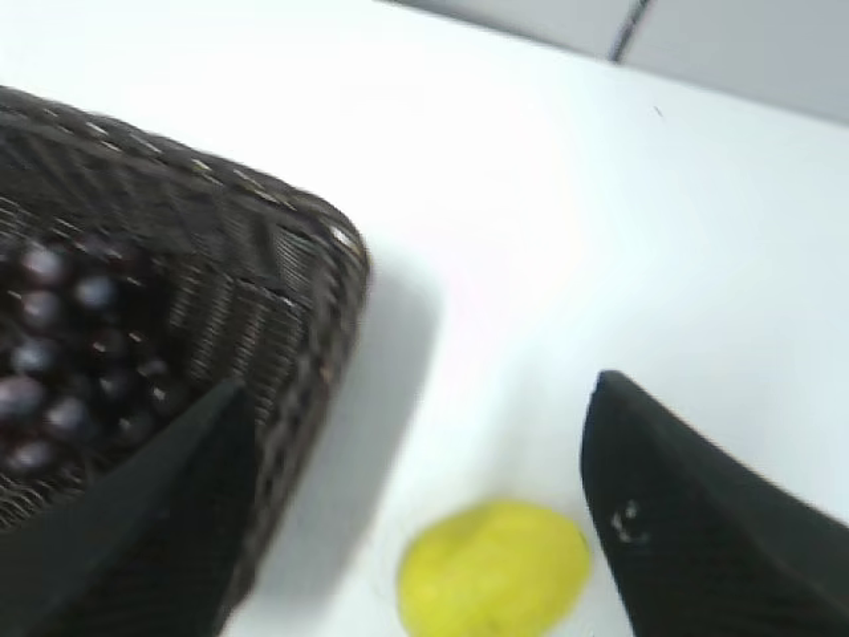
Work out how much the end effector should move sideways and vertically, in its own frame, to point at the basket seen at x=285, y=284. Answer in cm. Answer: Left by 6.3 centimeters, then down by 5.4 centimeters.
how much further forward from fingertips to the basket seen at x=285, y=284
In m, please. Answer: 0.194 meters.
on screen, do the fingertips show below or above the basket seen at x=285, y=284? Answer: Below.
